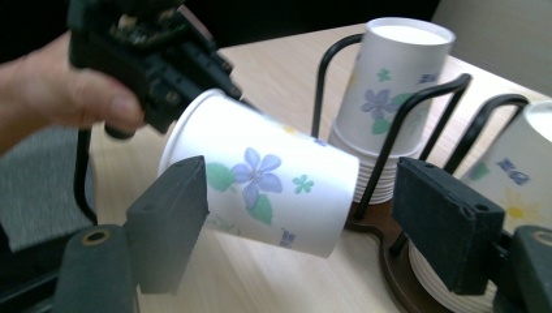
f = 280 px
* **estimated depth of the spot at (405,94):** 7.0 inches
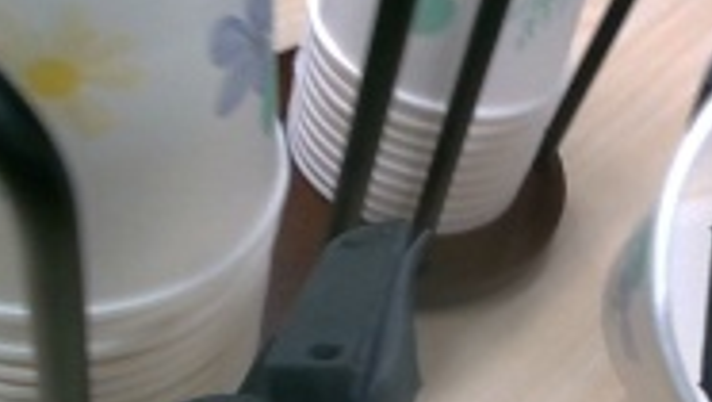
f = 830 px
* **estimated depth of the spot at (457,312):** 9.0 inches
